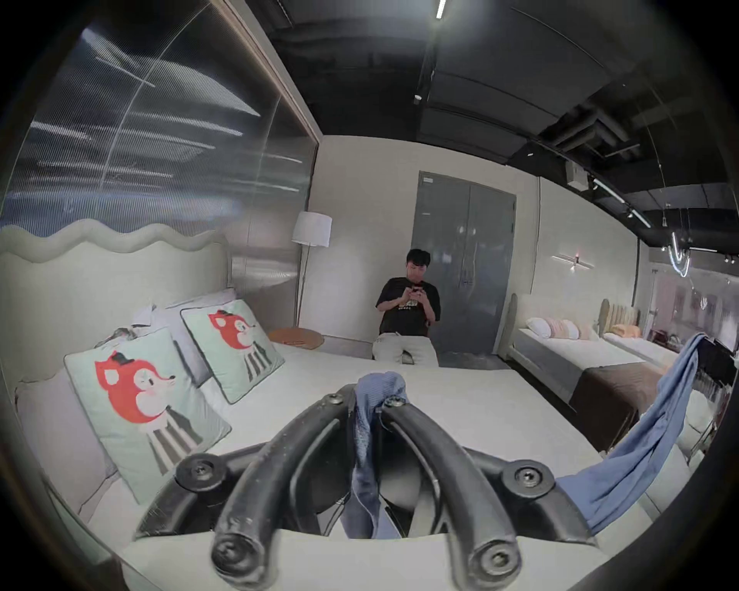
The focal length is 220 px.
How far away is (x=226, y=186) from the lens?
43.89 inches

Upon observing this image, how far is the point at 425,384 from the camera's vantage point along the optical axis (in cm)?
103.2

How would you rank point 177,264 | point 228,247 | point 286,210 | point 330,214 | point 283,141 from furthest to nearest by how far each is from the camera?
point 330,214 → point 286,210 → point 283,141 → point 228,247 → point 177,264

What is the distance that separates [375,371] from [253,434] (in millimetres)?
703

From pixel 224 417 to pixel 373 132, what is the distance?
330.2 cm

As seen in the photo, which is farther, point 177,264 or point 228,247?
point 228,247

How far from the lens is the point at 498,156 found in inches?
89.60

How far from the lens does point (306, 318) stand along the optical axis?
2.797 m

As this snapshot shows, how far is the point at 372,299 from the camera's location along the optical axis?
2.760 metres

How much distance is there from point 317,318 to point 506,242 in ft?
9.084

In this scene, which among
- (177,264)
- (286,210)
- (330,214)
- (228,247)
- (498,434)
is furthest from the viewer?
(330,214)

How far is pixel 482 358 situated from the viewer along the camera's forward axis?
2.718 metres

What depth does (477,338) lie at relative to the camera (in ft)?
9.254

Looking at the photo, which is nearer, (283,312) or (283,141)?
(283,141)

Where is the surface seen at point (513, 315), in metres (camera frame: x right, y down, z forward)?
(1.956, 0.275, 2.583)

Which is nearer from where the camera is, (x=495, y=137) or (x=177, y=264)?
(x=177, y=264)

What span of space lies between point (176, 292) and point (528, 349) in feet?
10.592

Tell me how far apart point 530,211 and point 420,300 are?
2.454m

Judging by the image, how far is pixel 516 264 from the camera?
2.614 meters

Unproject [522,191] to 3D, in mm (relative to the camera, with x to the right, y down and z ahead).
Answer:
(2196, -1510, 2438)

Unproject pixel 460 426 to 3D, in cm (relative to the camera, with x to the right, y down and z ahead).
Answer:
(35.4, 51.8, 71.7)

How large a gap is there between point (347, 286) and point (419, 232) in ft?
3.720

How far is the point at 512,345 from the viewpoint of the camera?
2.523m
